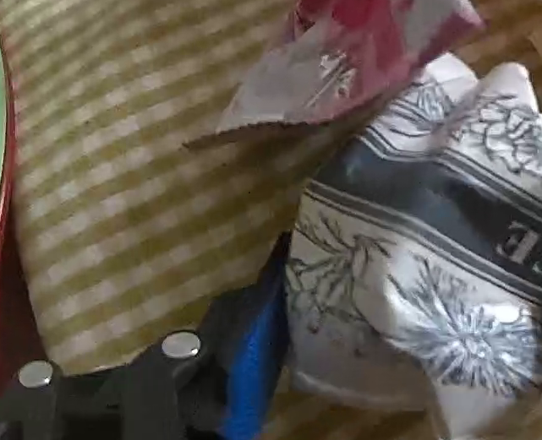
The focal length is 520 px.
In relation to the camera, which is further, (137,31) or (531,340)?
(137,31)

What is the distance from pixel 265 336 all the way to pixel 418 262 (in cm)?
3.2

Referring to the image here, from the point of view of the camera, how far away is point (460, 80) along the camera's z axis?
0.098 m

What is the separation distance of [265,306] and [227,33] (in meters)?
0.089

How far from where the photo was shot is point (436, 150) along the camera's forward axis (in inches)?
3.47

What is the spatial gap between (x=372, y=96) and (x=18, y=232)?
11.4 centimetres

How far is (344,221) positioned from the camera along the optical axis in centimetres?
9.2

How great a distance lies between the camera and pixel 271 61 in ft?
0.465

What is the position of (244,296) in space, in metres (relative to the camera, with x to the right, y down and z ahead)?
(-0.005, 0.015, 0.101)

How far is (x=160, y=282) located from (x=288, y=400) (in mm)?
44

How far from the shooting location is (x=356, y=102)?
10.7 cm

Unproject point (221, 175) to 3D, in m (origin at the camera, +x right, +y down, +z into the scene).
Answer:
(-0.013, -0.012, 0.140)

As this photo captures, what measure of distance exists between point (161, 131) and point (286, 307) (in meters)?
0.069

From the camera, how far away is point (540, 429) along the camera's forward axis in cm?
11.0

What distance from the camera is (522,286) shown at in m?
0.086

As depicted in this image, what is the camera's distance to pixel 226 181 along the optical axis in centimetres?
13.9

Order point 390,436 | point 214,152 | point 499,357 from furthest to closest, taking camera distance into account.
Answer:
point 214,152 → point 390,436 → point 499,357

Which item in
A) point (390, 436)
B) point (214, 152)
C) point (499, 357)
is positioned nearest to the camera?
point (499, 357)

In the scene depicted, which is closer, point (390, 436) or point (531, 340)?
point (531, 340)

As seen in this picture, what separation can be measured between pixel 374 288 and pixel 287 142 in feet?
0.206

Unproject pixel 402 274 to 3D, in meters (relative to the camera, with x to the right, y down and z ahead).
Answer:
(0.021, 0.009, 0.084)

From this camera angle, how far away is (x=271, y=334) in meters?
0.098
